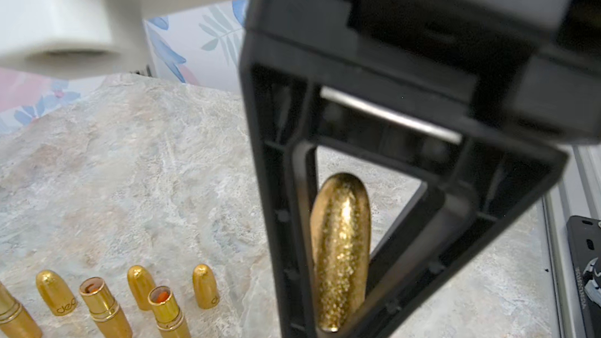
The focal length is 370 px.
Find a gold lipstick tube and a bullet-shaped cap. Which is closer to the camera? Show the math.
Gold lipstick tube: at (8, 314), depth: about 27.4 cm
Bullet-shaped cap: at (56, 294), depth: about 30.8 cm
Depths: 27.4 < 30.8
Closer: gold lipstick tube
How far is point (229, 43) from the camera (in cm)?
65.2
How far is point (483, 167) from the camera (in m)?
0.073
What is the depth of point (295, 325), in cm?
9.6
